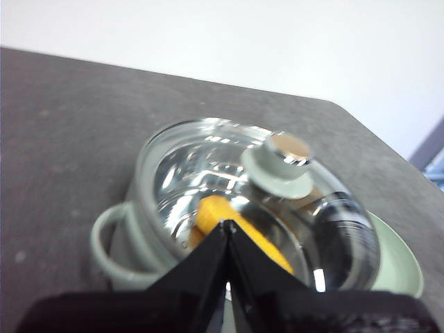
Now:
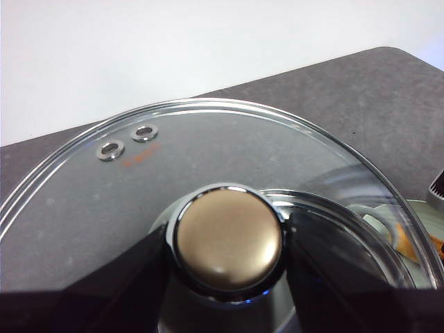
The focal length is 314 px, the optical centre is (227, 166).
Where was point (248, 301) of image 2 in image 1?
moved
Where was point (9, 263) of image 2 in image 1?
out of view
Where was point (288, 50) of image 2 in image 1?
[260, 69]
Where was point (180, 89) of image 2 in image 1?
[157, 59]
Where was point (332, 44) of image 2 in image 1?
[295, 79]
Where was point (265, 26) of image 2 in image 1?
[249, 37]
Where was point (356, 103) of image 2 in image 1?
[306, 128]
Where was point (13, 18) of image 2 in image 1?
out of view
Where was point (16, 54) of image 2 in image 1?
out of view
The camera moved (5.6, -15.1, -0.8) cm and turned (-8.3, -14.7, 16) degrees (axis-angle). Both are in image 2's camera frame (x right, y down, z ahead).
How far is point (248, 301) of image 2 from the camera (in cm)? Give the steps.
Match in image 1: it moved, so can't triangulate
Depth by eye ≈ 9.9 cm
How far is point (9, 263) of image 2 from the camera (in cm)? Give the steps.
Match in image 1: out of view, so can't triangulate
Depth by eye ≈ 15.7 cm
